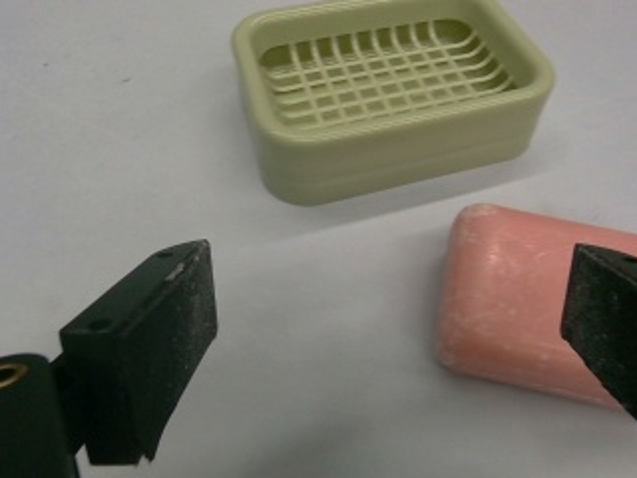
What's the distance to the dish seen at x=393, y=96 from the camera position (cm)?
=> Approx. 18.3 cm.
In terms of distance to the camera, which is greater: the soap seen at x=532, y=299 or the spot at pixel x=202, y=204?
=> The spot at pixel x=202, y=204.
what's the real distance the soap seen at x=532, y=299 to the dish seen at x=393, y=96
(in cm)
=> Approx. 10.5 cm.
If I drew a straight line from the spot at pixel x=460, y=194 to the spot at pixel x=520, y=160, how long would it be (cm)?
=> Approx. 3.5 cm.
